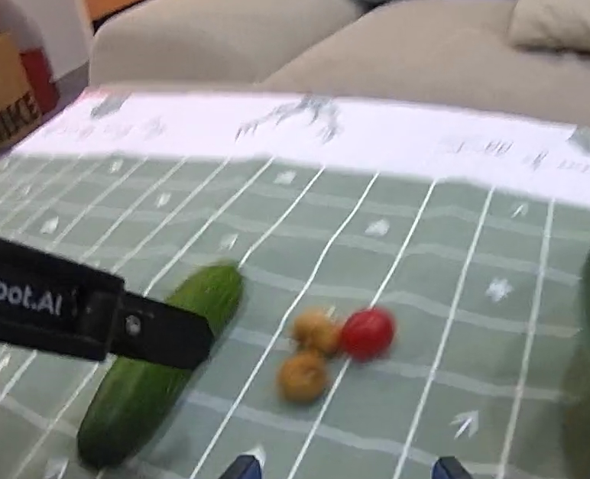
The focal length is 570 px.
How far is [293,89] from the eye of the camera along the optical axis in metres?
0.67

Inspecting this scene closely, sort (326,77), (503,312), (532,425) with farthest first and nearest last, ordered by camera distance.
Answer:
(326,77)
(503,312)
(532,425)

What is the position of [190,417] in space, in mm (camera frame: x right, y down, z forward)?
(-57, 93, 290)

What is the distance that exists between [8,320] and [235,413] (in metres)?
0.20

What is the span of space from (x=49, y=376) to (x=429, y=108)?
0.43m

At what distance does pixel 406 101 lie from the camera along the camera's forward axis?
597 mm

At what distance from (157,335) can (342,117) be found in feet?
1.45

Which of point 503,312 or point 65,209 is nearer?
point 503,312

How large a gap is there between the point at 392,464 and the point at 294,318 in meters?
0.12

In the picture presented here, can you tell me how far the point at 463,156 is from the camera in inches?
18.66

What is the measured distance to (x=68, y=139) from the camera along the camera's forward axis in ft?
2.13

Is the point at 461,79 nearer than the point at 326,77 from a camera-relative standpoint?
Yes

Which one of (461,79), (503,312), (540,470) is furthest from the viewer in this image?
(461,79)

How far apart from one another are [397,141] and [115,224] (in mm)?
256

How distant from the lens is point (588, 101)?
1.806 feet

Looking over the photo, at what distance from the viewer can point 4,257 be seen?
0.10 m

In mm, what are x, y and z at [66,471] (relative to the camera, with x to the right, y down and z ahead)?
(-123, 116, 265)

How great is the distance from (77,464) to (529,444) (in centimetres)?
23.0

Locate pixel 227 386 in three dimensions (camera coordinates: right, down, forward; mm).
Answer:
(-38, 79, 305)

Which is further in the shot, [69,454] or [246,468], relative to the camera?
[69,454]

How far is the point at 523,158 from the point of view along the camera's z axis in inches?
18.23

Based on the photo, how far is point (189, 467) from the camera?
0.26m

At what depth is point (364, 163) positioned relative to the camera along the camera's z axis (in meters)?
0.48
